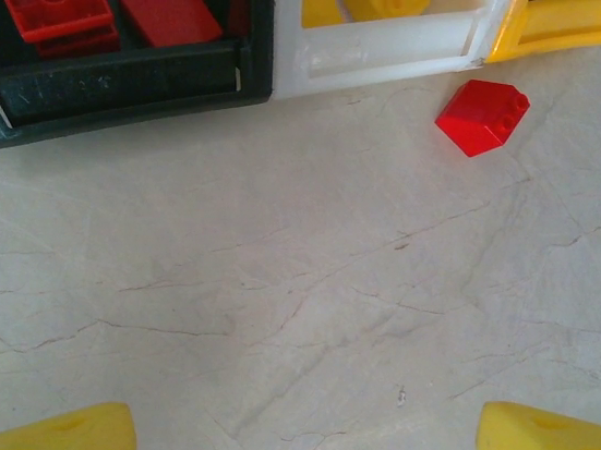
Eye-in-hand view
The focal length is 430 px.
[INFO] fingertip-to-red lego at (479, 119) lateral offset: 96 mm to the right
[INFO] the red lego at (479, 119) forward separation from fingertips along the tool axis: 174 mm
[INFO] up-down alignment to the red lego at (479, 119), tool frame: 41 mm up
